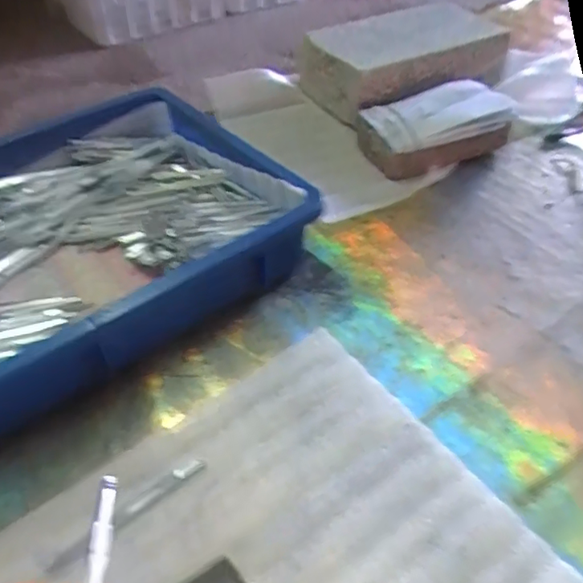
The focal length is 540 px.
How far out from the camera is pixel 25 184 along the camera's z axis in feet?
1.758

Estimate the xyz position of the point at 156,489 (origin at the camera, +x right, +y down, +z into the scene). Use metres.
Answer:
(-0.087, 0.129, 0.354)

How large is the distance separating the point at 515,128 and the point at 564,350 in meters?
0.342

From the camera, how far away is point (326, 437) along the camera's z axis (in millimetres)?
379

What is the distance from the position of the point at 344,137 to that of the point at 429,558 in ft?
1.518

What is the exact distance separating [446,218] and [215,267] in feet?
0.892

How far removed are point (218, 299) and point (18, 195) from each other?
255 millimetres

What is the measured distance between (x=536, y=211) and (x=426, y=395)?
0.274m

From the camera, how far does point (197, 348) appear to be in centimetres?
43.9

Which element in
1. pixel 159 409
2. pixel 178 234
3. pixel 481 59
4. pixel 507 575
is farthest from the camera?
pixel 481 59

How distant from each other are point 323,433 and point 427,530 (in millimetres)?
91

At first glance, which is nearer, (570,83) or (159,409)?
(159,409)

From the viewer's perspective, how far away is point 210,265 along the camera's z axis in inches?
15.59

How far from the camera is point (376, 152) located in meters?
0.593

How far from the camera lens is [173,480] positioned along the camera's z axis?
14.12 inches

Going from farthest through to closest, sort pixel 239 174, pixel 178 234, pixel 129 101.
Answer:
pixel 129 101 → pixel 239 174 → pixel 178 234

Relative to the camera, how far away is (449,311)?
47.0cm

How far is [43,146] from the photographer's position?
549 mm

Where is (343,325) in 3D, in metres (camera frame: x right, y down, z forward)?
(0.043, 0.029, 0.456)

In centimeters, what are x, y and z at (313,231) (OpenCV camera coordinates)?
(2.2, -6.0, 54.2)

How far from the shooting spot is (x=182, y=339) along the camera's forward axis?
17.18 inches

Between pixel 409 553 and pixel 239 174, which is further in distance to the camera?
pixel 239 174
